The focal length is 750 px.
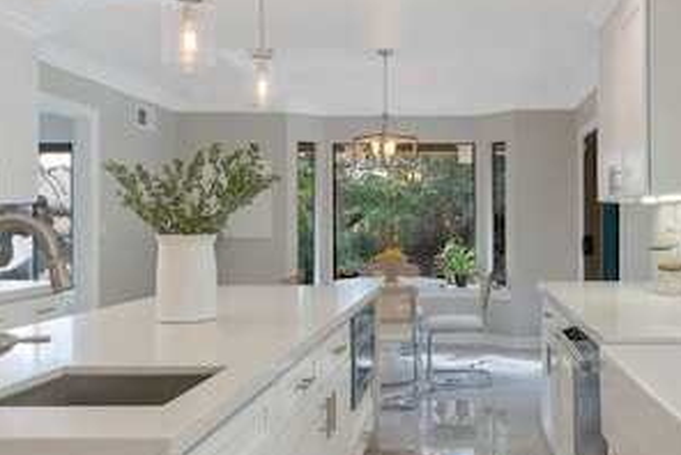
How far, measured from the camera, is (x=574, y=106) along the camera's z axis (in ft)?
24.1

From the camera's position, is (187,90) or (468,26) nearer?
(468,26)

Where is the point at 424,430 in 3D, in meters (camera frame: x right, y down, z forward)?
(0.53, 1.26, 4.65)

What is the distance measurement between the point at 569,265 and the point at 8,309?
16.8 feet

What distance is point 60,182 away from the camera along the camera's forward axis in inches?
273

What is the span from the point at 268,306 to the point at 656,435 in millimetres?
1878

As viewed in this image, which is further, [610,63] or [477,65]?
[477,65]

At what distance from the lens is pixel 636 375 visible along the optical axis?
1.75 metres

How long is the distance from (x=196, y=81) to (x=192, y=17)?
4409mm

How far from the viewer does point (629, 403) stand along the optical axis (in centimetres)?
180

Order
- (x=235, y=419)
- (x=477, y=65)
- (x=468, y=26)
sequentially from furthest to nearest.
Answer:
(x=477, y=65) → (x=468, y=26) → (x=235, y=419)

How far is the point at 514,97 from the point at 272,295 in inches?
176

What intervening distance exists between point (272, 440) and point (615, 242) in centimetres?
488

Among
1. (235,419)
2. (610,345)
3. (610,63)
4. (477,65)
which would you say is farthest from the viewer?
(477,65)

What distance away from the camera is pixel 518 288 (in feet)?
24.8

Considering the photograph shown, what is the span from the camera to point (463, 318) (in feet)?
19.4

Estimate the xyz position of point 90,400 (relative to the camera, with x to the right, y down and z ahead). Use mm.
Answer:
(-577, 413, 1941)

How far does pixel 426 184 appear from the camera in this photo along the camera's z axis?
27.4 ft

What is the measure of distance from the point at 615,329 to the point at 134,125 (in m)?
5.65

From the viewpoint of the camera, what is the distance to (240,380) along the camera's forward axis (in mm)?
1724

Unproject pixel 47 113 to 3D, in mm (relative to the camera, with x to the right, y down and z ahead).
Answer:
(-2317, -932, 6602)

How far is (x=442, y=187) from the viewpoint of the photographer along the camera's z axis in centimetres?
833
